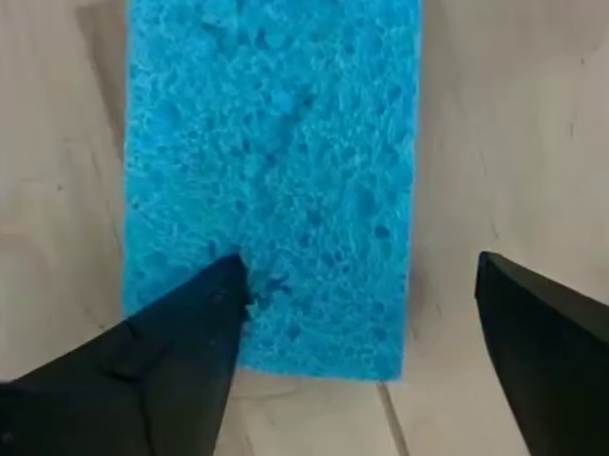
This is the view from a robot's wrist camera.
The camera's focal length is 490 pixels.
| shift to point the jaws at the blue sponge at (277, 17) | Left: 21 millimeters / up: 57 millimeters |
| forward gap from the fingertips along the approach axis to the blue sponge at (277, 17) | 15 millimeters |
